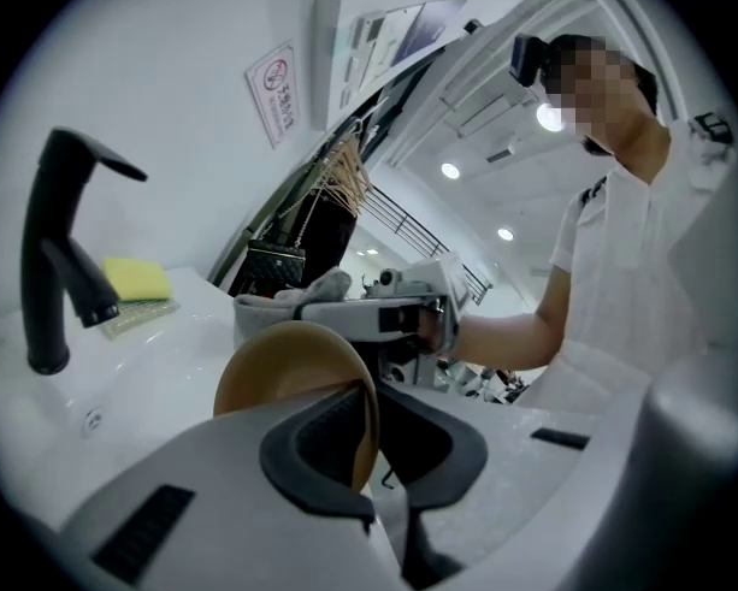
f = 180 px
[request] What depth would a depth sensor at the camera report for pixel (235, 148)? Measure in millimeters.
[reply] Looks like 254 mm.
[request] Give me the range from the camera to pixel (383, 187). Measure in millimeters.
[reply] That's 5492 mm.
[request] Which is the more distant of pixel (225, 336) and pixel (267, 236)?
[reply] Pixel (267, 236).
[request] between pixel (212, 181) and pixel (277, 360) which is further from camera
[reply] pixel (212, 181)
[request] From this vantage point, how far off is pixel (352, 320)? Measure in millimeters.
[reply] I'd say 126 mm.
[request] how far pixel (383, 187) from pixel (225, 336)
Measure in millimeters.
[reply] Somewhere around 6428 mm.
